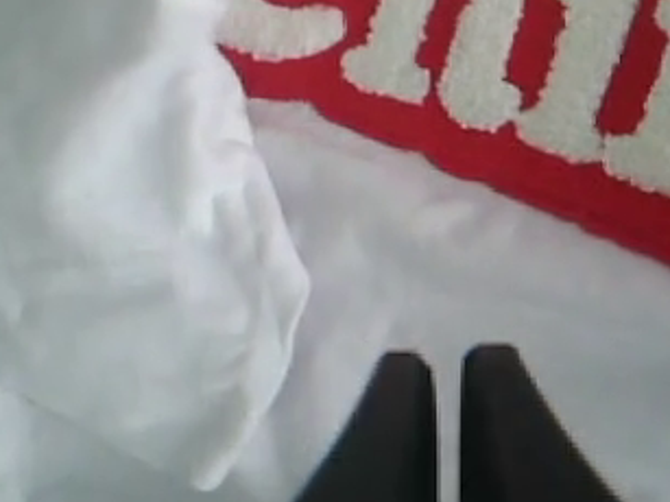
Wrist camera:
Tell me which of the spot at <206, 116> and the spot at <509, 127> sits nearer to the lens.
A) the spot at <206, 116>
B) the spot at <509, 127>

B)

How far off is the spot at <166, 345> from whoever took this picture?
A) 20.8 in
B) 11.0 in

B)

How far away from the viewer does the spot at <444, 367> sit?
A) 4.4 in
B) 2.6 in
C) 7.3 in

A)

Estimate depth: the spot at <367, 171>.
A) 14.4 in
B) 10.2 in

B)

